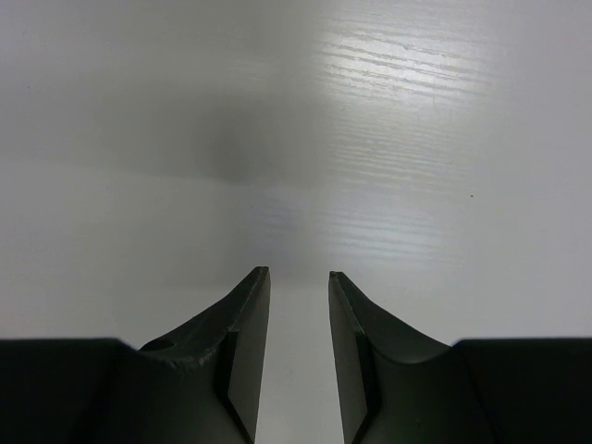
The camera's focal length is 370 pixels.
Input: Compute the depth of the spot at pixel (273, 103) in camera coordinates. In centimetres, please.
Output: 16.6 centimetres.
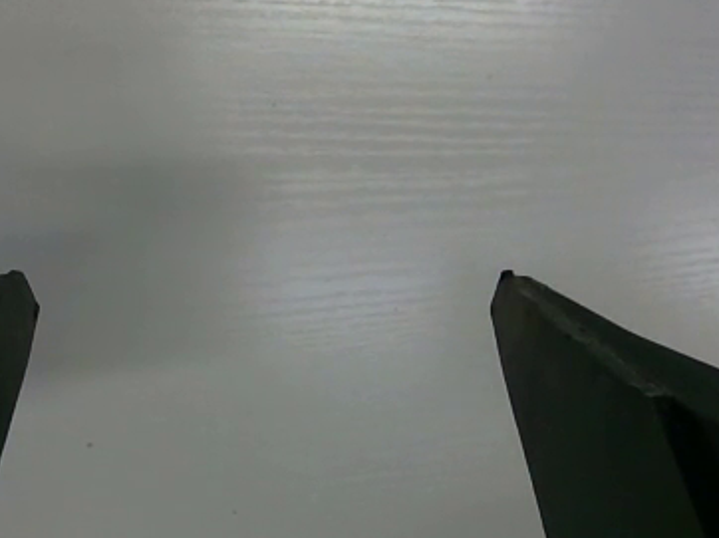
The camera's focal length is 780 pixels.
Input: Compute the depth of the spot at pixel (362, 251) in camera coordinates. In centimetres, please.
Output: 24.9 centimetres.
